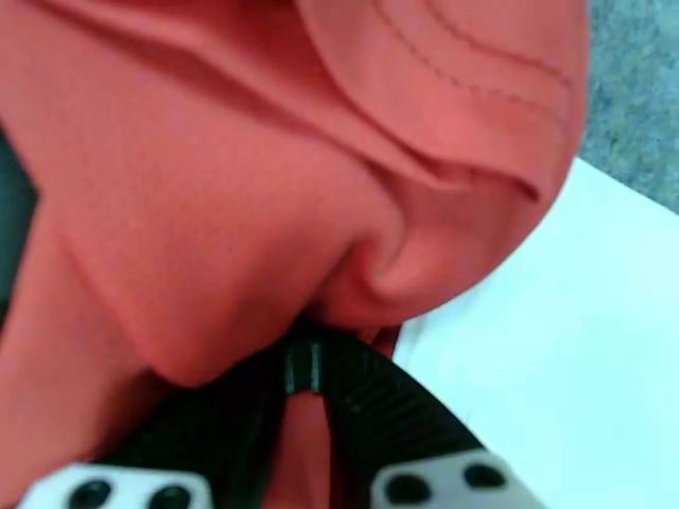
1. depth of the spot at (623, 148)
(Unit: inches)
6 inches
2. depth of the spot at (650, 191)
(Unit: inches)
6 inches
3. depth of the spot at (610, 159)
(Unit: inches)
6 inches
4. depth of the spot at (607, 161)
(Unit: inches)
6 inches
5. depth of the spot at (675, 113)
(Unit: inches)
6 inches
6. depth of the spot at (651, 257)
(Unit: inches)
5 inches
